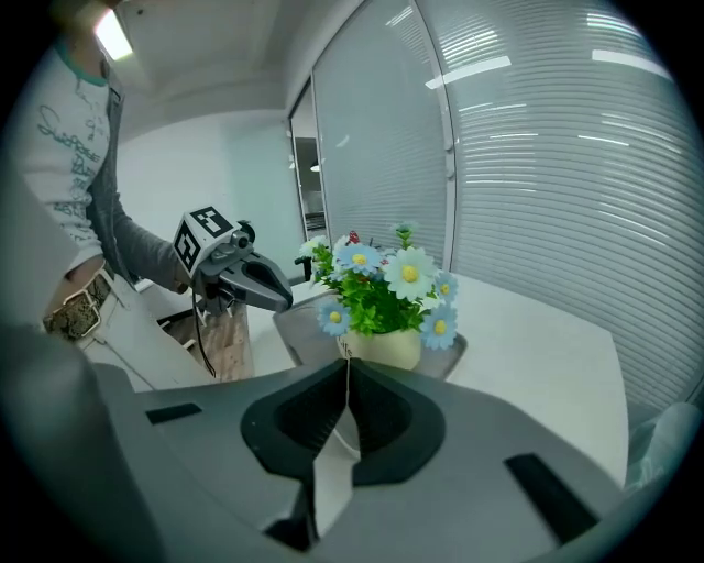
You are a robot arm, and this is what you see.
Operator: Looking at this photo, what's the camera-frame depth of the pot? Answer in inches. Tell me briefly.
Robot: It's roughly 6.9 in from the lens.
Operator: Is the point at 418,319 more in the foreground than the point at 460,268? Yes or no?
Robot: yes
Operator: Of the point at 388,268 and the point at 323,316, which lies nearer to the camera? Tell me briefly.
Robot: The point at 388,268.
